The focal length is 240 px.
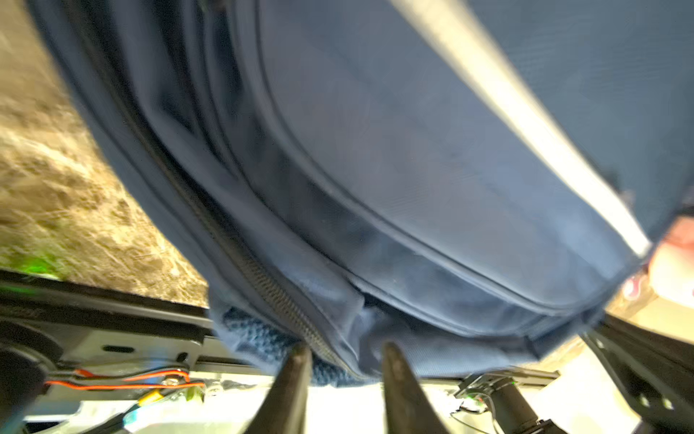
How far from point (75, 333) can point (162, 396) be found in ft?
0.295

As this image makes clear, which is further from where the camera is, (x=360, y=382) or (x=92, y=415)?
(x=92, y=415)

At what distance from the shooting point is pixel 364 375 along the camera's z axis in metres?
0.124

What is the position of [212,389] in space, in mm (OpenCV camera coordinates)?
(-113, 140, 208)

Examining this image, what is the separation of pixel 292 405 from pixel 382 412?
0.378 m

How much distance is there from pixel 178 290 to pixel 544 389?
864 millimetres

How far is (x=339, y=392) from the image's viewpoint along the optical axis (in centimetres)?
28.4

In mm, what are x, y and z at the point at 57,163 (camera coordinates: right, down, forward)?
(-118, -20, 100)

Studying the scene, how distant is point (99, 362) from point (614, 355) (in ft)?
1.107

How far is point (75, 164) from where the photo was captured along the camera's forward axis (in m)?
0.101

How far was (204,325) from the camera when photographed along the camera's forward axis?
0.552 ft

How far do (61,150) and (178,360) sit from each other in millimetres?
141

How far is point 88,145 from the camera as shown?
9.9 centimetres

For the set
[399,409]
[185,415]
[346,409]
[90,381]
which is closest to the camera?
[399,409]

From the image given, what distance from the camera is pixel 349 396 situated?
0.971ft

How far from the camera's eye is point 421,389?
68mm

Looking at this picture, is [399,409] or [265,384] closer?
[399,409]

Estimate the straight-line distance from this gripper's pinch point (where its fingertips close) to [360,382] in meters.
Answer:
0.051

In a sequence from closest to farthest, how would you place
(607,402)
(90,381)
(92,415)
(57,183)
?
(57,183) → (90,381) → (92,415) → (607,402)

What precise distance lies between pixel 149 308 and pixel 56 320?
0.131 feet

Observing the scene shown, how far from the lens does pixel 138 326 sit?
15.1 centimetres

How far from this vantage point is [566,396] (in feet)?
1.924

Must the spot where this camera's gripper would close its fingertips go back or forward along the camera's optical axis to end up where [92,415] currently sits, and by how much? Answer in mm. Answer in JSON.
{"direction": "forward", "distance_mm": 80}

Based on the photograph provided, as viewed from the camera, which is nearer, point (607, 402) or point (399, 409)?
point (399, 409)

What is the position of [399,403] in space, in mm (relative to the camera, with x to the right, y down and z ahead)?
(15, 48, 66)

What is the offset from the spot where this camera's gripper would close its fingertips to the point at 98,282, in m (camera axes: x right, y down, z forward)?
(-0.135, -0.016, 0.037)

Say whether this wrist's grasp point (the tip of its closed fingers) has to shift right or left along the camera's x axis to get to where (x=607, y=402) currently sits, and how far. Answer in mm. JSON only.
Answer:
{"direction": "right", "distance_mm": 578}
